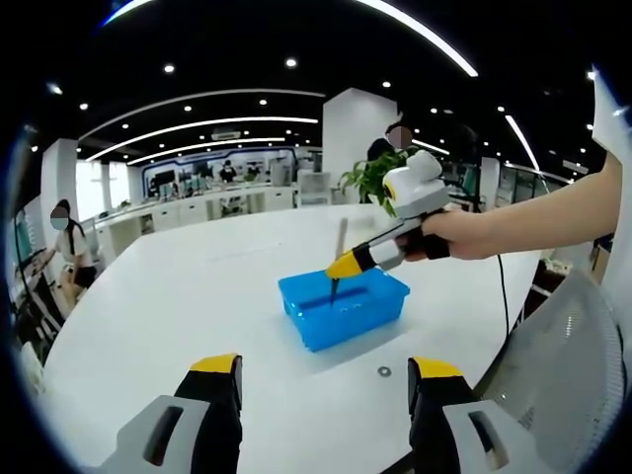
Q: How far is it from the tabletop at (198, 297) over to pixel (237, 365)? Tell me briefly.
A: As the crow flies, the tabletop at (198, 297) to pixel (237, 365) is 32.8 cm.
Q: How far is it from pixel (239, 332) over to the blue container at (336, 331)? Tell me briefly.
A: As the crow flies, pixel (239, 332) to the blue container at (336, 331) is 14.5 cm.
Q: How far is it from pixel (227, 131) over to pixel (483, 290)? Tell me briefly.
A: As the crow flies, pixel (227, 131) to pixel (483, 290) is 568.5 cm.
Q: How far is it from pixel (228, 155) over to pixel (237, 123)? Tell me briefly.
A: As the crow flies, pixel (228, 155) to pixel (237, 123) is 85.6 cm.
